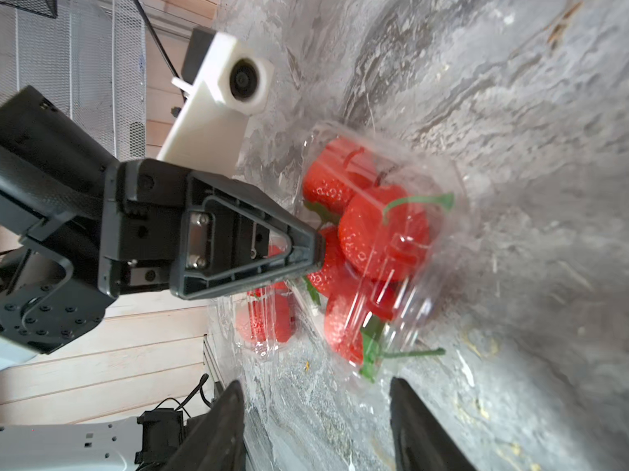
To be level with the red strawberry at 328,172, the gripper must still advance 7 centimeters.
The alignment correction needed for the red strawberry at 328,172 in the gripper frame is 0 centimeters to the right and 5 centimeters up.
